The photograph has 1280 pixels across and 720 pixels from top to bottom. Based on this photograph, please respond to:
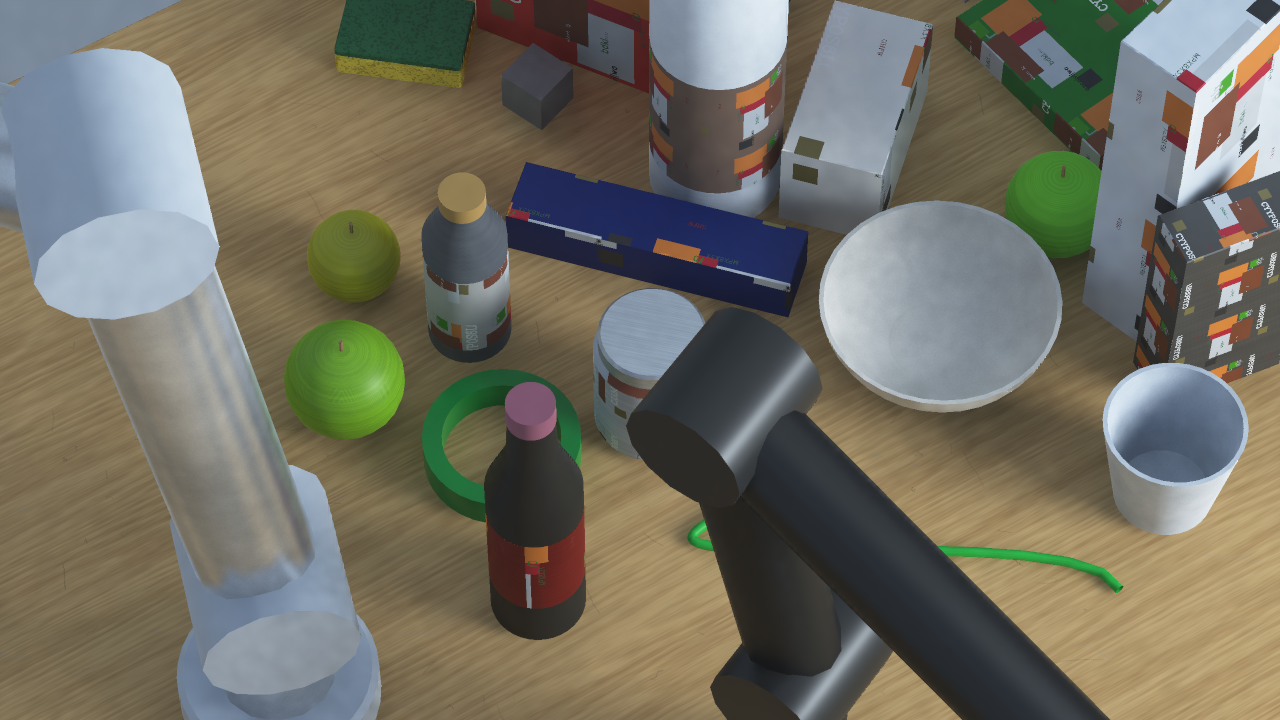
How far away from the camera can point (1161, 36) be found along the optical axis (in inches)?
106.91

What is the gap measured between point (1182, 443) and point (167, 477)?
71.1 centimetres

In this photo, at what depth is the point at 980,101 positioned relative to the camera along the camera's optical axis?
3.044 metres

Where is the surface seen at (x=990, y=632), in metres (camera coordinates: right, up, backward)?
(0.187, -0.145, -2.414)

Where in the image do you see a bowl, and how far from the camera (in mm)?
(940,305), 2952 mm

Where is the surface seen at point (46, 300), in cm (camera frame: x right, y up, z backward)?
(-30.0, 3.0, -229.4)

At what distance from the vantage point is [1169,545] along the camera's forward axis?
2860mm

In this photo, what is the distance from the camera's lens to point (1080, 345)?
9.645 ft

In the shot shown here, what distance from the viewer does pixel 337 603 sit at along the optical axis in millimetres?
2640

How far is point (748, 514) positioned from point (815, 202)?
544 millimetres

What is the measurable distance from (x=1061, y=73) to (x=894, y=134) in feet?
0.512

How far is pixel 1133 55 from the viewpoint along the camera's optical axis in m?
2.715

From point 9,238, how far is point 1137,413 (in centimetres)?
74.9

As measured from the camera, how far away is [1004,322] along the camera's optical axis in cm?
293.9

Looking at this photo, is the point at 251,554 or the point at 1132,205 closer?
the point at 251,554

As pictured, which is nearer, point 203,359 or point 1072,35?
point 203,359

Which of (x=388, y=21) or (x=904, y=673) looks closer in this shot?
(x=904, y=673)

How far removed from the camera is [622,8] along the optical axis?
2.980m
